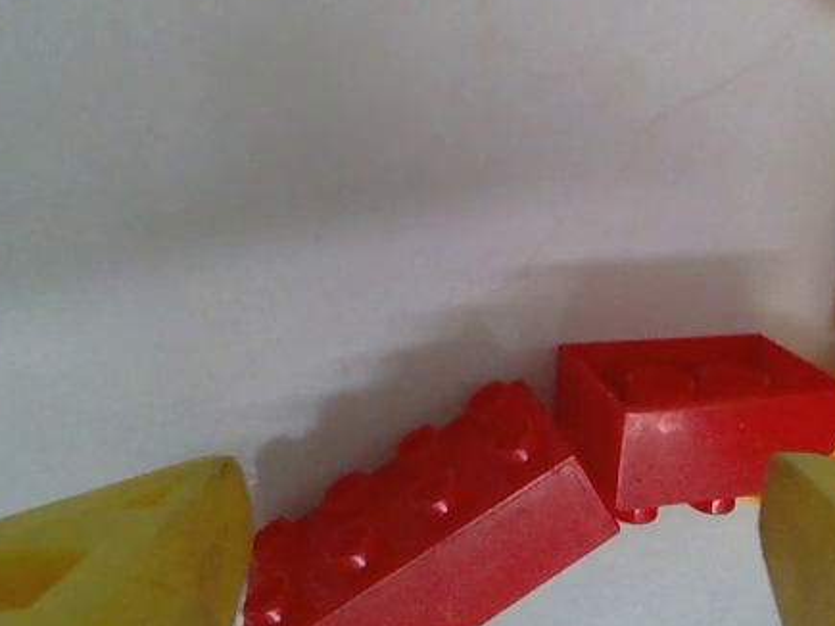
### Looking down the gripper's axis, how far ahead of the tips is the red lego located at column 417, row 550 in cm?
1.7 cm

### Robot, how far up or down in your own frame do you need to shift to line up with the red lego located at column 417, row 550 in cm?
down: 3.0 cm

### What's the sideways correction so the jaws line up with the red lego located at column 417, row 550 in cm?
left: 1.4 cm

